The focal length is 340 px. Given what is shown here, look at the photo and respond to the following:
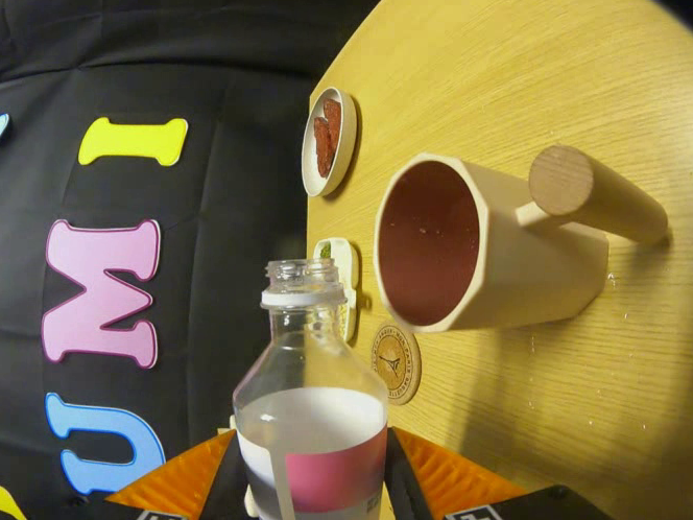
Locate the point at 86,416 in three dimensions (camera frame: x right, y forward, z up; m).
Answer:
(-0.548, 0.490, -0.363)

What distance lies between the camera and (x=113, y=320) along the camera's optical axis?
0.57 m

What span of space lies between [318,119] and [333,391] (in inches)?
24.83

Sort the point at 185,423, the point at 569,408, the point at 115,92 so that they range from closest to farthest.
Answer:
the point at 569,408 → the point at 185,423 → the point at 115,92

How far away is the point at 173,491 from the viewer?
0.07 meters

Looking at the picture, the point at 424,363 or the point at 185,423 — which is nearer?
the point at 424,363

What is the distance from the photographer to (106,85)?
670mm

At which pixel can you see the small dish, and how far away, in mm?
(328, 142), 556 mm

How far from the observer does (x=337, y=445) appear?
3.80 inches

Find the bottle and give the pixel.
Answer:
[311,427]

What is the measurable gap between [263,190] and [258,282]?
0.805 feet

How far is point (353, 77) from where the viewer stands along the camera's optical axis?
0.52 m

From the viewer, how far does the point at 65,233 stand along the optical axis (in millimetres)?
567

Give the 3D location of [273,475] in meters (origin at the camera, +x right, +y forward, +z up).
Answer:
(-0.024, 0.094, -0.085)

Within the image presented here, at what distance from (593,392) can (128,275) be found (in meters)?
0.75

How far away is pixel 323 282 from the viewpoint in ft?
0.39

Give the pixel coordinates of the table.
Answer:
(582, 406)

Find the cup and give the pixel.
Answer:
(478, 244)

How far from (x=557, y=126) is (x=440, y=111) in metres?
0.14

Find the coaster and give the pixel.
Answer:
(395, 360)

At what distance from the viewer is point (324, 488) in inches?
3.67

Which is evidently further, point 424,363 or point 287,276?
point 424,363
